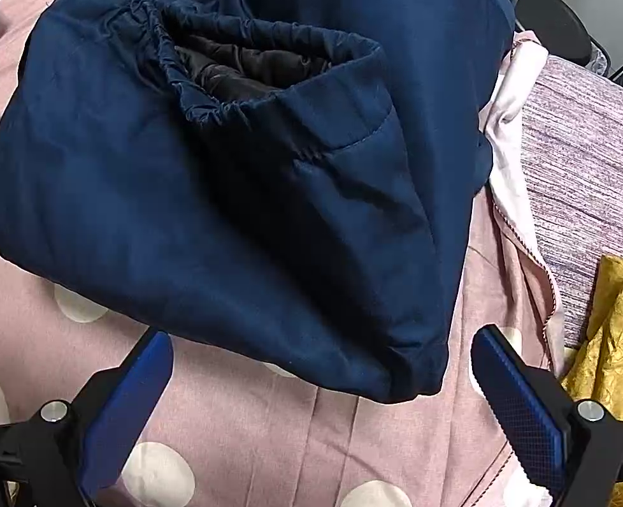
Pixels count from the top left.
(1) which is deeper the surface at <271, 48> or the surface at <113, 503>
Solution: surface at <113, 503>
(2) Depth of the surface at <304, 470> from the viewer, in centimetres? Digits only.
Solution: 32.2
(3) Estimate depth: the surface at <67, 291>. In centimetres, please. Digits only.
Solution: 34.4
